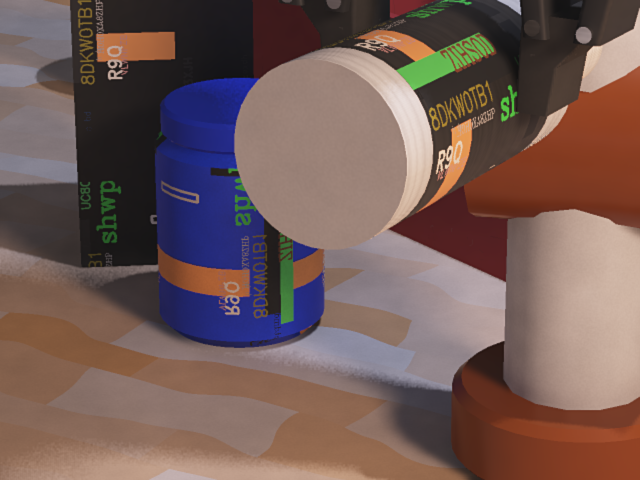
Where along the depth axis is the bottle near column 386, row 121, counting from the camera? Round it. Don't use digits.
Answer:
fifty-nine centimetres
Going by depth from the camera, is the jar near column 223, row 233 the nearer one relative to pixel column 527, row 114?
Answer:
nope
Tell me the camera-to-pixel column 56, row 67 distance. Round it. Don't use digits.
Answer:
one hundred fifty-six centimetres
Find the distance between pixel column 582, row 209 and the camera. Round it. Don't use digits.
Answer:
ninety-six centimetres
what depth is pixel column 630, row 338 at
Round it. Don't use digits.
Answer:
ninety-nine centimetres
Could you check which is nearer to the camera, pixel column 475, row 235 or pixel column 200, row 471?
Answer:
pixel column 200, row 471
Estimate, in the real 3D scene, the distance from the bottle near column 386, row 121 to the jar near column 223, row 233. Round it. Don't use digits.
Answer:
fifty-three centimetres
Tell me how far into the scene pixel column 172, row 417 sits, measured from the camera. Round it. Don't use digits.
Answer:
one hundred seven centimetres
